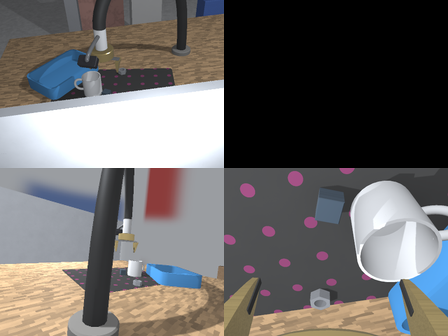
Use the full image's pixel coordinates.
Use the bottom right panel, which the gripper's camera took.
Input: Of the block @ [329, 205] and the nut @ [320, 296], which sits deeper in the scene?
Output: nut
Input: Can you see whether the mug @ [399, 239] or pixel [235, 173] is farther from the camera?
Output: mug @ [399, 239]
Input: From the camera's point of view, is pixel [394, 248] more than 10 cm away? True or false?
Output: True
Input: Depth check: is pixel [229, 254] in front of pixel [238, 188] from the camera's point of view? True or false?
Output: False
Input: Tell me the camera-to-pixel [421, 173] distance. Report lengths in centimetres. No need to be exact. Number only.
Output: 22
